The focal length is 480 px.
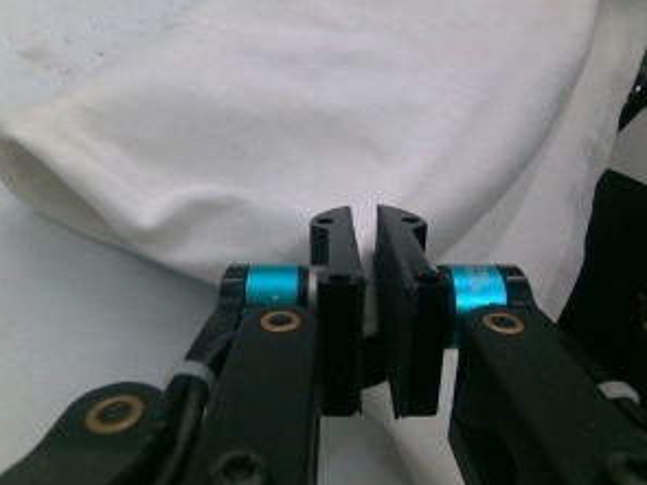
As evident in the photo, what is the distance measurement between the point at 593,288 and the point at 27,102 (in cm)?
30.7

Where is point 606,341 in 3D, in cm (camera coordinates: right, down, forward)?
(16.1, 5.6, 27.0)

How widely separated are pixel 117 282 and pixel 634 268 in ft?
1.01

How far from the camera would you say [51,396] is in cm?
12.0

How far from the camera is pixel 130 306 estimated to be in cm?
13.7

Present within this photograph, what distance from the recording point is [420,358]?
0.276ft

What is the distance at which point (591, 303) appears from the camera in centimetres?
28.2

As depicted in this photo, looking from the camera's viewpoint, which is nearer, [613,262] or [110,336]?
[110,336]

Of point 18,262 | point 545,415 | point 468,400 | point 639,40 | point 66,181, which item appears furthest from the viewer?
point 639,40

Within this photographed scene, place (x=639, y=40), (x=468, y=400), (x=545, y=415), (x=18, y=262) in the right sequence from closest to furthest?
(x=545, y=415)
(x=468, y=400)
(x=18, y=262)
(x=639, y=40)

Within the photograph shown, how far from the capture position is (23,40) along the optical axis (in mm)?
195

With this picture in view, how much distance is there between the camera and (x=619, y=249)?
310 millimetres

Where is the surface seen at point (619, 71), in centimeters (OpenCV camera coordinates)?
(16.7, -9.6, 26.7)

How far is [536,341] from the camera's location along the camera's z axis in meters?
0.07

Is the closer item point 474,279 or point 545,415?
point 545,415

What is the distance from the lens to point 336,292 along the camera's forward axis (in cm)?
8.3

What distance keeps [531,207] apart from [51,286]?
0.573 feet

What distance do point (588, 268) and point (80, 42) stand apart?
0.30m

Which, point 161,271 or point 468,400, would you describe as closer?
point 468,400

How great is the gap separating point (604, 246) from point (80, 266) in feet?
1.00

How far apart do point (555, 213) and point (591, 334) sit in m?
0.12

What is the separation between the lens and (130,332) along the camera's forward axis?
5.21 inches

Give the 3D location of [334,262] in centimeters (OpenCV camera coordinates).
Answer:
(0.2, 0.4, 8.9)
